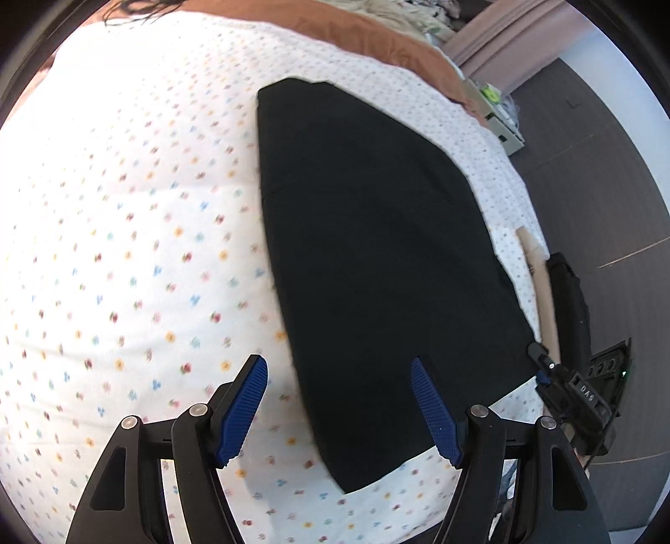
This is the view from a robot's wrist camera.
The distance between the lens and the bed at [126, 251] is 15.6 centimetres.
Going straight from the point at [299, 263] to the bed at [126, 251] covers 14.6 centimetres.
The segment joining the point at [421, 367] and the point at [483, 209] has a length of 45.6 centimetres.
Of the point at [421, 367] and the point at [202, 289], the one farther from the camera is the point at [202, 289].
